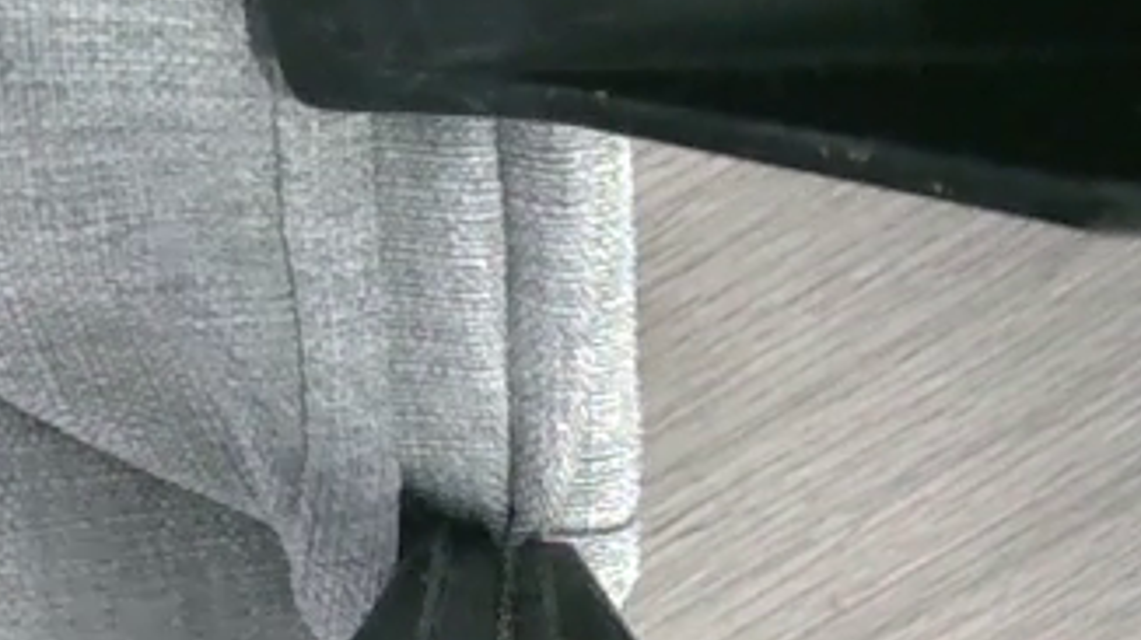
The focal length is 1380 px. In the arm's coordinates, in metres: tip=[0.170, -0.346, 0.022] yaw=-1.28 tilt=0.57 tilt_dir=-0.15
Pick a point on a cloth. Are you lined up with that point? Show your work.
Cloth: pixel (117, 330)
Where the gripper would land: (471, 521)
Offset right in the picture ≈ -0.037 m
Offset up in the picture ≈ 0.032 m
Picture right, in the arm's axes = (cos(yaw), sin(yaw)) = (cos(-1.28), sin(-1.28)) = (0.287, -0.958)
Picture up, in the arm's axes = (-sin(yaw), cos(yaw)) = (0.958, 0.287)
Move = offset right × picture right + offset up × picture up = -0.037 × (0.287, -0.958) + 0.032 × (0.958, 0.287) = (0.020, 0.045) m
Target = tip + move = (0.170, -0.346) + (0.020, 0.045) = (0.190, -0.301) m
Length of the move = √(0.020² + 0.045²) = 0.049 m
Lined up (within 0.02 m)? 0.049 ≥ 0.02, so no
